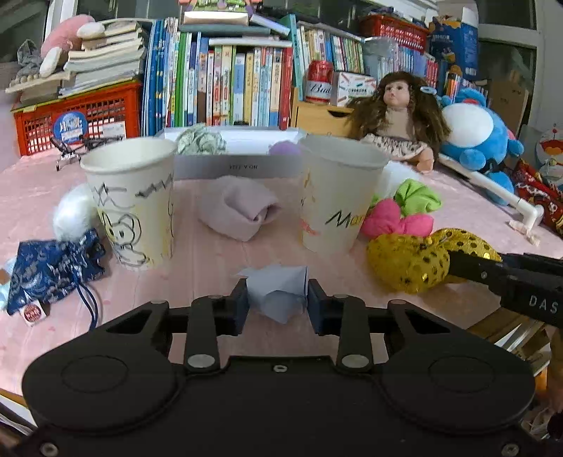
Pixel (432,147) — depth (mm)? A rough figure will do. Leave out the unit.
Answer: 486
Please tell me the depth of pixel (303,65) as seen from the camera. Use mm. A rough figure will do. Leave out the unit.
Answer: 610
Pixel (109,343) further away than pixel (246,20)?
Answer: no
is pixel (193,208) closer than 400 mm to the camera
Answer: yes
whats closer to the camera pixel (196,311) or pixel (287,93)
Answer: pixel (196,311)
Give the 3D distance separating pixel (287,93) and pixel (432,147). Use mm. A rough figure will do. Leave out the unit.
Answer: 368
